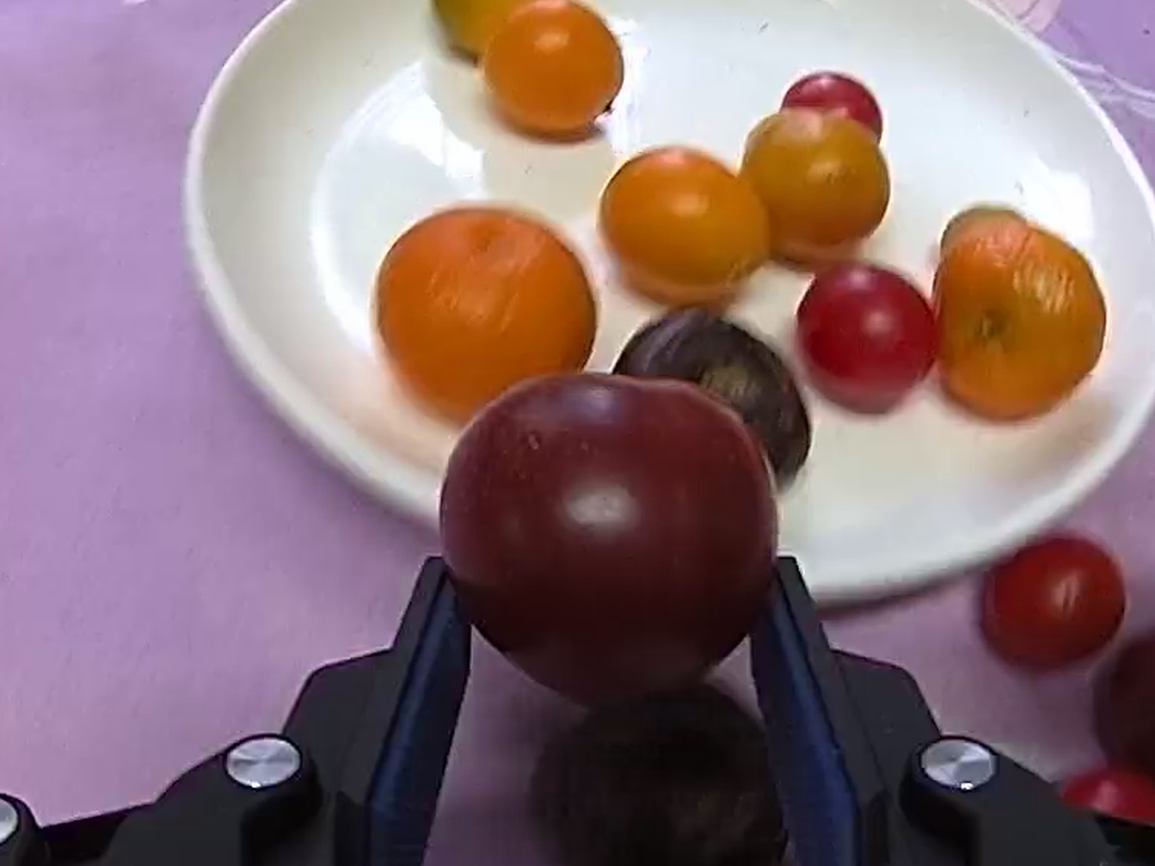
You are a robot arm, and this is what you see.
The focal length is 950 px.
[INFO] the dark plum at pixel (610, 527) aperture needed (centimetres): 3.9
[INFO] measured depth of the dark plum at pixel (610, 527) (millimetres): 99
